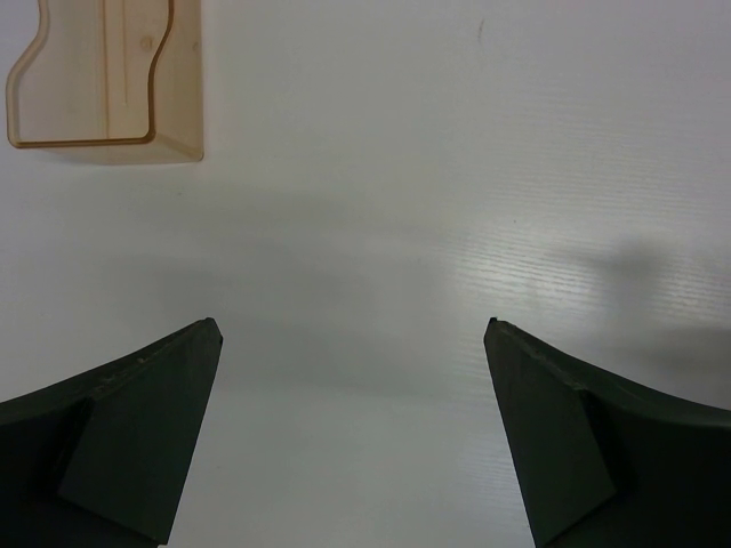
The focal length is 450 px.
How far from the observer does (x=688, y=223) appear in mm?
261

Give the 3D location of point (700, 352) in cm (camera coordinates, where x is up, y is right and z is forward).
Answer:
(-4.6, 19.7, 26.4)

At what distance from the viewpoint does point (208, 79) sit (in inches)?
11.16

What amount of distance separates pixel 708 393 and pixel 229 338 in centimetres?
29.6

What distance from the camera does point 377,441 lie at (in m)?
0.283

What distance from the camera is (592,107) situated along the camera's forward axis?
0.864 ft

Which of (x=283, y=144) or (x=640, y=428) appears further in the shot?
(x=283, y=144)

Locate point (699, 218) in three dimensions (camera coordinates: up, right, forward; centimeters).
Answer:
(3.3, 19.4, 26.1)

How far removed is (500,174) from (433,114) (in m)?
0.055

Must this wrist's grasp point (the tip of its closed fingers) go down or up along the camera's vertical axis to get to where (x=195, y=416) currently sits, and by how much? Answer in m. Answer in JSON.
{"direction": "down", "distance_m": 0.023}

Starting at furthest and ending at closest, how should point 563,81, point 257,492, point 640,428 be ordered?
point 257,492 > point 563,81 > point 640,428

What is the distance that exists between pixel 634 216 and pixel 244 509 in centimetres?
30.7

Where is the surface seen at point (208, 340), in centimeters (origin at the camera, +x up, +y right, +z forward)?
(-2.1, -5.2, 14.3)

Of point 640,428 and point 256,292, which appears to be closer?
point 640,428

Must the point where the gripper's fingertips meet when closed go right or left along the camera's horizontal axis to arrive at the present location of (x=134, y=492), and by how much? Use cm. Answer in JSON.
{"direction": "left", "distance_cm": 4.5}

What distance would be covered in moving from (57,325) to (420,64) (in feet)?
0.962

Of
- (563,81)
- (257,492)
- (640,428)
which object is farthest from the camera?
(257,492)

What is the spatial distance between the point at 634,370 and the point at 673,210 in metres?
0.098

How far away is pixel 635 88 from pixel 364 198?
6.78 inches

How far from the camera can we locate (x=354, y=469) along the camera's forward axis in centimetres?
28.5

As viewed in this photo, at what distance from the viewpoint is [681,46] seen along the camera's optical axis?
25.8cm

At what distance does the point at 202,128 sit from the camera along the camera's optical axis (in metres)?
0.284

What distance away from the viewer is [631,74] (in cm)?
26.1

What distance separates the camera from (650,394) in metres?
0.083

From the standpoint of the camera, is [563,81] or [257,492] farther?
[257,492]

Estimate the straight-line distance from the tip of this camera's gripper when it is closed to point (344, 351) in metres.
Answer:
0.137

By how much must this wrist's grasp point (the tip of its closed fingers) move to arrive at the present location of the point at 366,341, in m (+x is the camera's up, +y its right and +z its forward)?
(-0.024, 0.004, 0.132)
